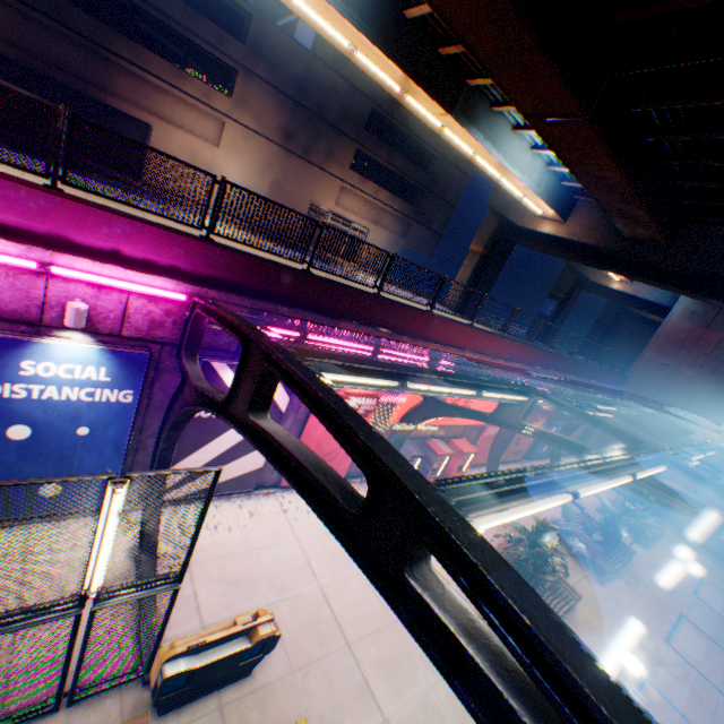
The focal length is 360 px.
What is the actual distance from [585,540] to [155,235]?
1943cm

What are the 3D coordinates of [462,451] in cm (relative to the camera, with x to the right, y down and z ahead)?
(443, 398, 1602)

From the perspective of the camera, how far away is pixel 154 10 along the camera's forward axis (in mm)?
19516

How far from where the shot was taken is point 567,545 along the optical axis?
16.3 m

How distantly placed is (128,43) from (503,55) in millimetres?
21511

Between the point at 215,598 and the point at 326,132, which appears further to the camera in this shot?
the point at 326,132

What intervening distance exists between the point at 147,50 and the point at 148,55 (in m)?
0.24

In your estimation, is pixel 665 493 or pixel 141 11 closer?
pixel 665 493

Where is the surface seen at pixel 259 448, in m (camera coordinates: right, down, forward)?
(-1.17, 0.99, 4.14)

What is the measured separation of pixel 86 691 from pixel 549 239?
27.3 m

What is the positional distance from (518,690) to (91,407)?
867 cm

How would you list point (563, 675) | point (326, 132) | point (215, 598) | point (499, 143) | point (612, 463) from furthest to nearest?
point (326, 132)
point (499, 143)
point (215, 598)
point (612, 463)
point (563, 675)

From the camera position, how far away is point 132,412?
8.09 metres

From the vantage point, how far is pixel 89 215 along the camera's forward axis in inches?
244

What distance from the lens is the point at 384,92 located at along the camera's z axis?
1102 inches

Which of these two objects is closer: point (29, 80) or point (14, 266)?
point (14, 266)

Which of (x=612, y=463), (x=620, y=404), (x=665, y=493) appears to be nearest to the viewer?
(x=612, y=463)

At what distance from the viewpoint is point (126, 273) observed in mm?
6688

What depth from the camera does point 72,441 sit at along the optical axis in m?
7.71

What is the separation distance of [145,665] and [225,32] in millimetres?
30464

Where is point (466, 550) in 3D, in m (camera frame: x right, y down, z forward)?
(0.60, 1.09, 2.09)

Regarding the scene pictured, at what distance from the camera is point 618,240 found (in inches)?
753

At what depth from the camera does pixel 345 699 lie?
24.7 feet
